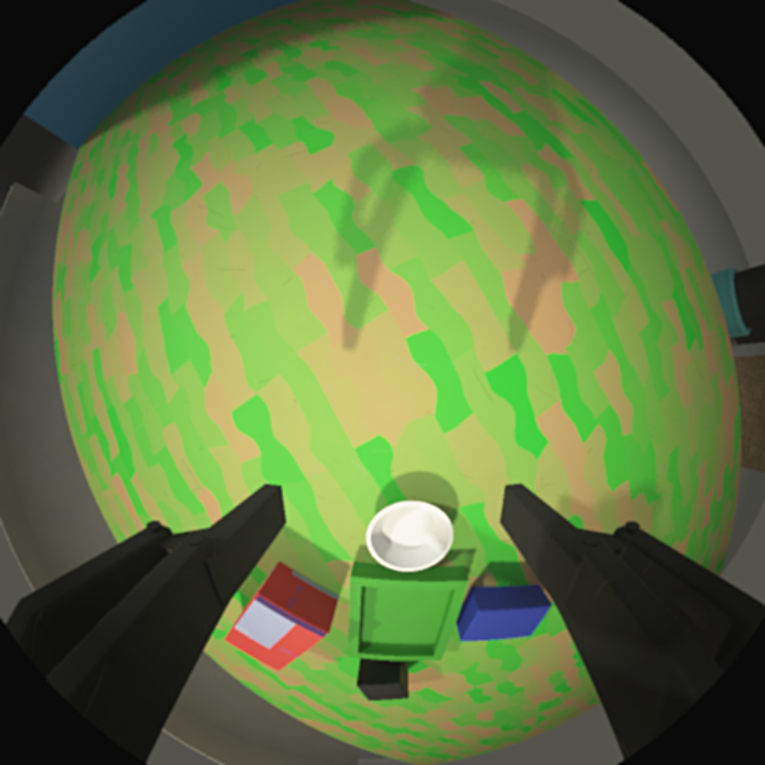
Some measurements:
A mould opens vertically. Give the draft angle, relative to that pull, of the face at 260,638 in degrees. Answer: 90 degrees
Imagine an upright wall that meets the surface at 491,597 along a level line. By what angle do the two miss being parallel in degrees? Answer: 0 degrees
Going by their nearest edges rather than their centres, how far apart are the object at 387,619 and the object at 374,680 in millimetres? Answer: 11 millimeters
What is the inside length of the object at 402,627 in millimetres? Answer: 86 millimeters
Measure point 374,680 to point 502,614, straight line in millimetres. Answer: 122 millimeters
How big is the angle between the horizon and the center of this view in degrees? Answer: 87 degrees
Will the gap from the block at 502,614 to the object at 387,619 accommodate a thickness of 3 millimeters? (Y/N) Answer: Y
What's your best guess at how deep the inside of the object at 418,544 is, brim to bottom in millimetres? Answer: 12 millimeters
